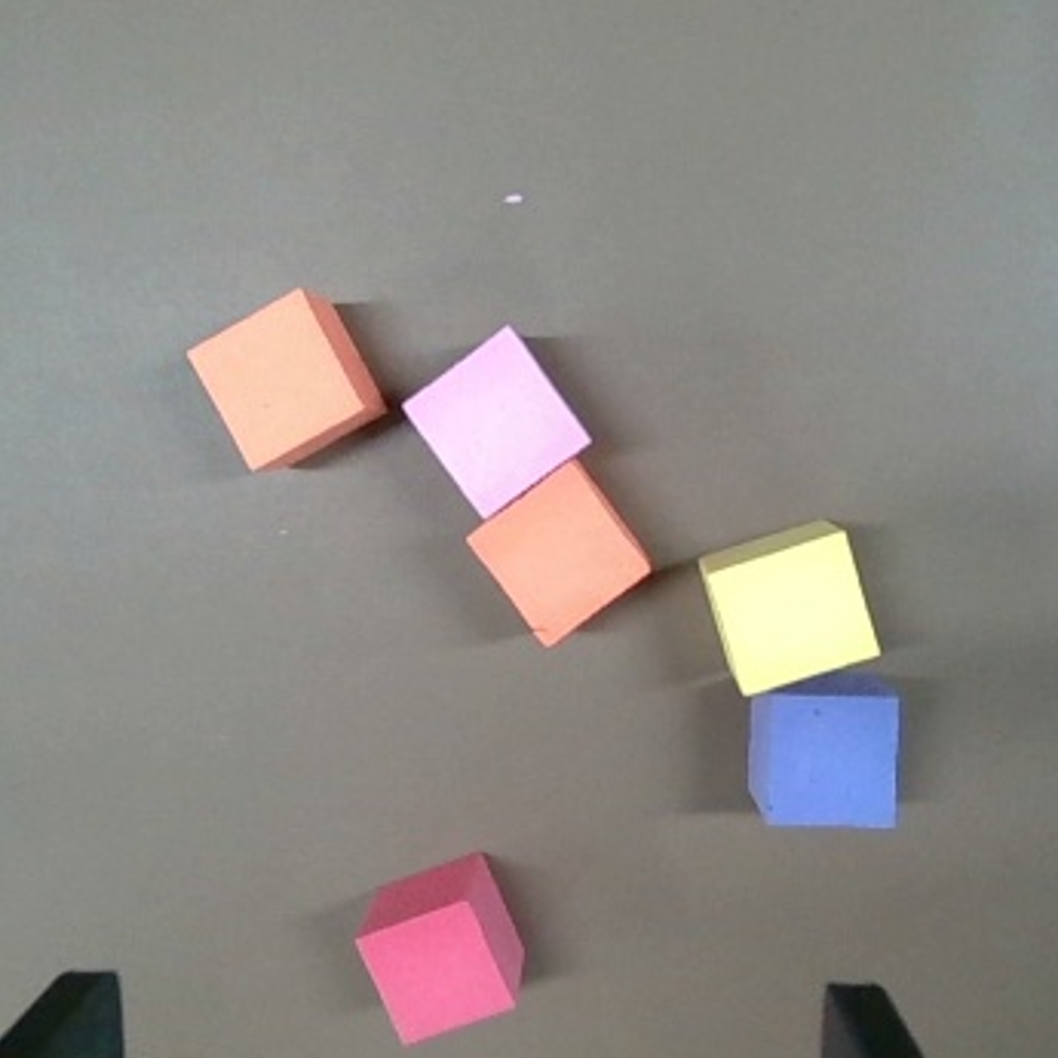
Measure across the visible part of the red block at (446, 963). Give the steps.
True span: about 7.6 cm
Edges: (413, 878), (471, 1024)
Apparent span = sqrt((471 - 413)^2 + (1024 - 878)^2) = 157 px
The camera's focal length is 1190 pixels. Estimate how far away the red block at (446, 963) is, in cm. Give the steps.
Depth = focal length * true span / apparent span = 1190 * 7.6 / 157 = 57.6 cm
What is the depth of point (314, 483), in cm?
59.4
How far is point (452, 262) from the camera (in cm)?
57.6
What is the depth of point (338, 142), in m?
0.569
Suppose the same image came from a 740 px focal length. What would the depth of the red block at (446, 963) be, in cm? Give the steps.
Depth = focal length * true span / apparent span = 740 * 7.6 / 157 = 35.8 cm
